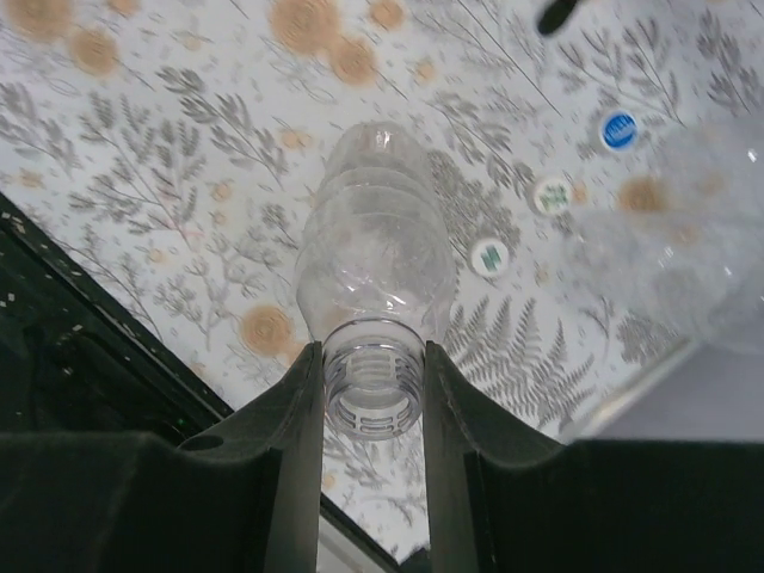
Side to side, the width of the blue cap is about 2.7 cm.
